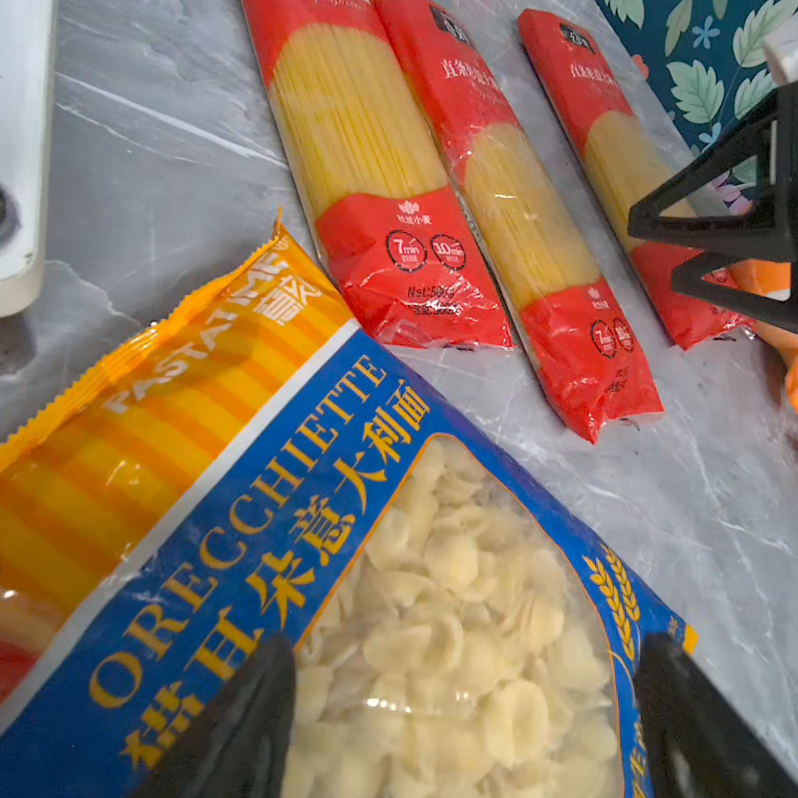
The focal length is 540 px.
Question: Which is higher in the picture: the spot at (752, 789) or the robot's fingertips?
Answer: In the picture, the robot's fingertips appear higher than the spot at (752, 789).

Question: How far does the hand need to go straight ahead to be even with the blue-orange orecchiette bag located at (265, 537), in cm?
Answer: 5.5 centimeters more.

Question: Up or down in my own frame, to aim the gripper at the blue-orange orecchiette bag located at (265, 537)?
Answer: The gripper should go down.

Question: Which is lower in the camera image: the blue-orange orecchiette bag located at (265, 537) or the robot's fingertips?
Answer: The robot's fingertips are lower in the camera image.

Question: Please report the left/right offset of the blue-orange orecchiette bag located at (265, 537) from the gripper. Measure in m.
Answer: Best guess: 0.056 meters left.

